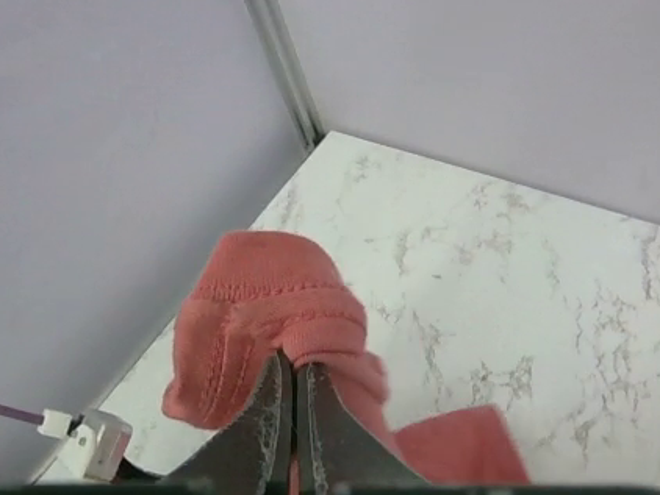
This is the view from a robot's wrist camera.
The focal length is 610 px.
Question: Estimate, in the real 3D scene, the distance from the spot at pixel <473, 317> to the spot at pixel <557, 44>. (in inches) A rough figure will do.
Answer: It's about 12 inches.

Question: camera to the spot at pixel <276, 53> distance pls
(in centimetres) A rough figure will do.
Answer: It's about 87 centimetres away.

